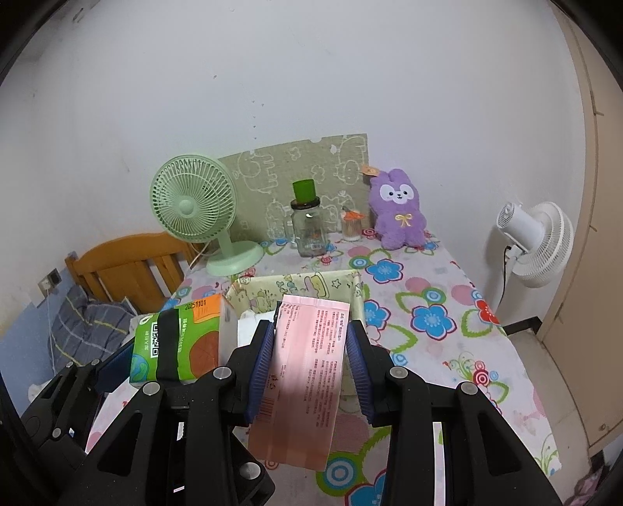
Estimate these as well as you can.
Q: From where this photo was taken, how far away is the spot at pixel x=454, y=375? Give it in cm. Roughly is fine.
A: 26 centimeters.
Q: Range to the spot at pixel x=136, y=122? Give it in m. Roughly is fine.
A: 0.53 meters.
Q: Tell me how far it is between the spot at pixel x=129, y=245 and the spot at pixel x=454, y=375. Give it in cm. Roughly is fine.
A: 105 centimeters.
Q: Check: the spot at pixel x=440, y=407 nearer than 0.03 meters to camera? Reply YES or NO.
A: NO.
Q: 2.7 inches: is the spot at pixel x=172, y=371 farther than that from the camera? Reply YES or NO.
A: YES.
